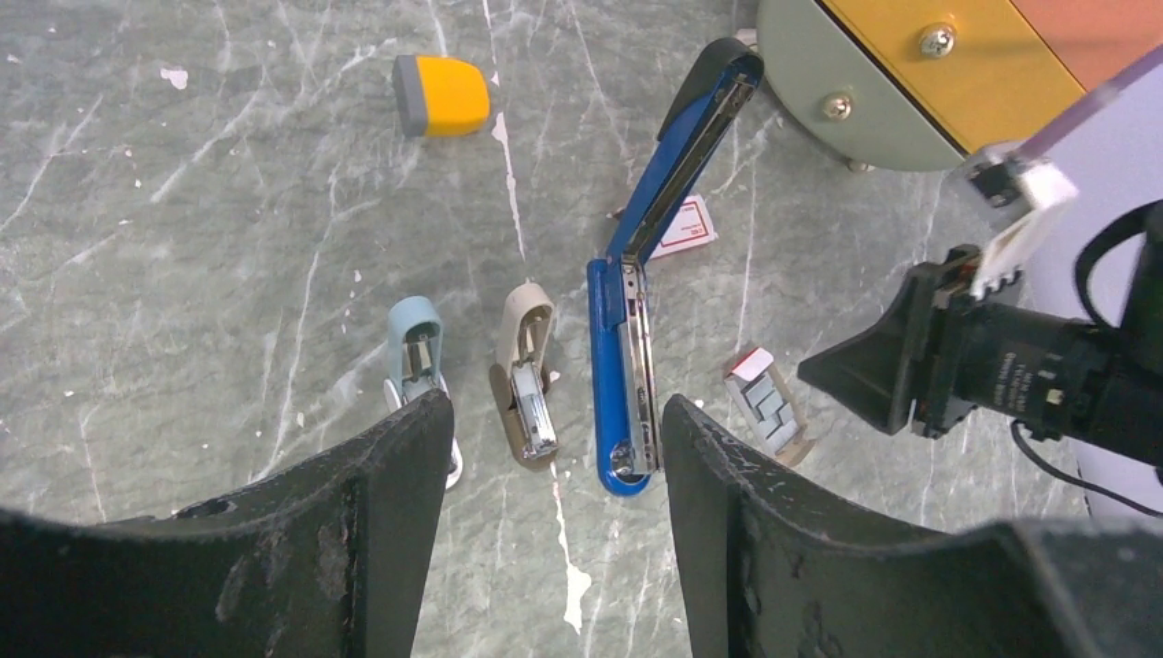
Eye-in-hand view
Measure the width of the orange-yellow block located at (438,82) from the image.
Just about 0.054 m.
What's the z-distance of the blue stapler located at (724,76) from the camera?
0.285 m from the camera.
